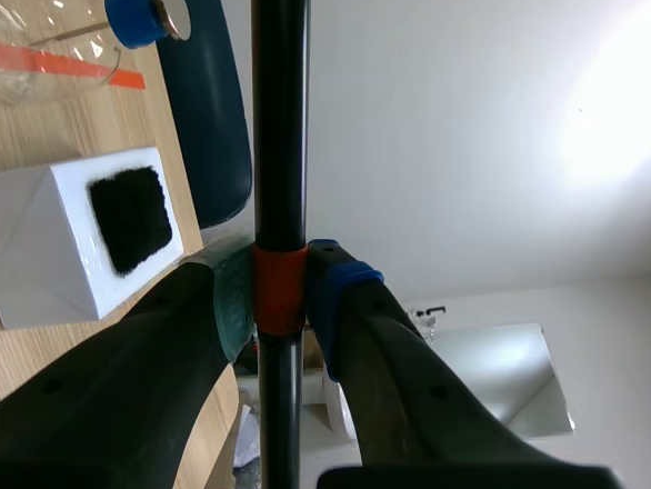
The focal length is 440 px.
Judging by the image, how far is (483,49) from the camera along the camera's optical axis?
4.516 ft

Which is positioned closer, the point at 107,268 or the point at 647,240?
the point at 107,268

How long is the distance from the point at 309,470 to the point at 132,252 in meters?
2.167

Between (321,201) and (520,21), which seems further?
(321,201)

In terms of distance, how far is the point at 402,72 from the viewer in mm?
1430

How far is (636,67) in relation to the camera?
144.3 cm

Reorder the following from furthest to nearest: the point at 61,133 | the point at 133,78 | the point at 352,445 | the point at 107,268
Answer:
the point at 352,445 → the point at 133,78 → the point at 61,133 → the point at 107,268

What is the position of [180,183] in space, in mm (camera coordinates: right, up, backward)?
(-209, 87, -623)

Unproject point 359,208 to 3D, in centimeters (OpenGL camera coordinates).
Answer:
(14.8, 15.9, -191.6)

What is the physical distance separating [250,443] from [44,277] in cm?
188.7

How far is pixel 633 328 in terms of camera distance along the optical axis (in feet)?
7.865

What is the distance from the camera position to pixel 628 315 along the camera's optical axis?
243.5 centimetres

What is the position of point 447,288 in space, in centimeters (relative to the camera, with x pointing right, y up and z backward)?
(68.5, -24.7, -245.8)

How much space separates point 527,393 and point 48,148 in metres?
2.485

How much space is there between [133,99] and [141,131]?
3.9 cm

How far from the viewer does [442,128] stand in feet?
5.272

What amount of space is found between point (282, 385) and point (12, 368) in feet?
0.984

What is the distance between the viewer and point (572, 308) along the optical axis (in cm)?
248.4

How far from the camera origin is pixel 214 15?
0.667 meters

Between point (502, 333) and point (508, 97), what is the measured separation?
56.43 inches

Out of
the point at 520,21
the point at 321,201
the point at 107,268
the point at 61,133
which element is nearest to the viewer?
the point at 107,268

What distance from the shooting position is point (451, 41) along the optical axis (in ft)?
4.438
